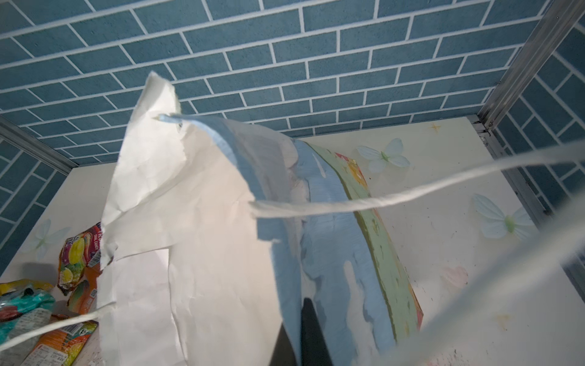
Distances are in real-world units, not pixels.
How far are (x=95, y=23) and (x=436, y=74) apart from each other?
2.153 feet

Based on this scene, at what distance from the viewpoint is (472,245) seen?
359mm

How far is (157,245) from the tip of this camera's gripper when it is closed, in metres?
0.153

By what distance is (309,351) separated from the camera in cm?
6.6

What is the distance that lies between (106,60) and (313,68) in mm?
414

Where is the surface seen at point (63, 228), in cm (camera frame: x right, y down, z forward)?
(-58.9, 9.2, 52.0)

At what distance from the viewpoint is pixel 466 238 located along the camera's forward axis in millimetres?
366

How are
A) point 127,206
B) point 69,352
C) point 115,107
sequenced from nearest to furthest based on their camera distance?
point 127,206 < point 69,352 < point 115,107

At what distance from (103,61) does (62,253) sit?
376 mm

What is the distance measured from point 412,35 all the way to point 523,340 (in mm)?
480

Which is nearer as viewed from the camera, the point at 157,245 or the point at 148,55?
the point at 157,245

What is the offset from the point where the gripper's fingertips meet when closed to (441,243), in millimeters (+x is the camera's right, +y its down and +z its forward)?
(260, 39, 273)

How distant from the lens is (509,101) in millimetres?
459

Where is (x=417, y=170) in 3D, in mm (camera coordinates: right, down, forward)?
(266, -39, 447)

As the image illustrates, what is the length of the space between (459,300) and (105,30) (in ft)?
2.415

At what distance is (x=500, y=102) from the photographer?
46.7cm

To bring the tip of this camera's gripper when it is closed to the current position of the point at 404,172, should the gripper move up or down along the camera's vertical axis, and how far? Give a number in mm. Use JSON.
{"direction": "up", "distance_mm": 87}

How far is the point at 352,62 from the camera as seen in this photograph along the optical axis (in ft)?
1.359

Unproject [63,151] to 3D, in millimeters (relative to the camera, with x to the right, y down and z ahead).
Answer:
(-685, -107, 607)

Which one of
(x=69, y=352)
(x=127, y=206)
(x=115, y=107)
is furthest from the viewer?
(x=115, y=107)

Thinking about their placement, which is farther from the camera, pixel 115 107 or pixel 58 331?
pixel 115 107

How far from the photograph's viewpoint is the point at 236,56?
0.413 metres

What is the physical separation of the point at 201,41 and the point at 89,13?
0.176 meters

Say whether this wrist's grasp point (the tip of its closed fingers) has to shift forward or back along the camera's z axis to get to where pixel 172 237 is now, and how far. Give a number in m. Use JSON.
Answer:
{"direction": "forward", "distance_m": 0.087}

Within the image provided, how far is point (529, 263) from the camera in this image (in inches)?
13.25

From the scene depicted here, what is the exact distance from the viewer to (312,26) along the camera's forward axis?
0.366m

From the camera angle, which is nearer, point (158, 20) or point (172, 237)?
point (172, 237)
